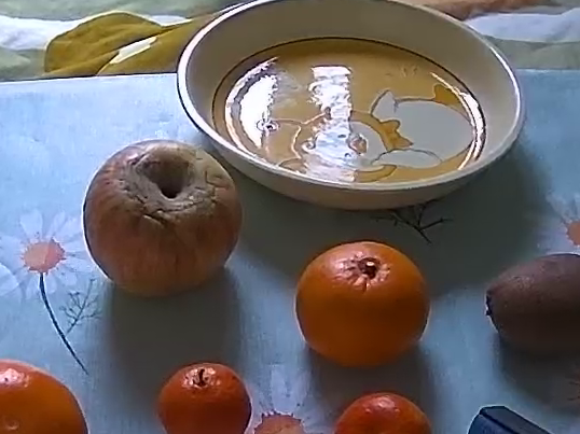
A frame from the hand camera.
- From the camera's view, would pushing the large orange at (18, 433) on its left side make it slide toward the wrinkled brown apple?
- Yes
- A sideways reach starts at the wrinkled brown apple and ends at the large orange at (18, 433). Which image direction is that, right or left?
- Left
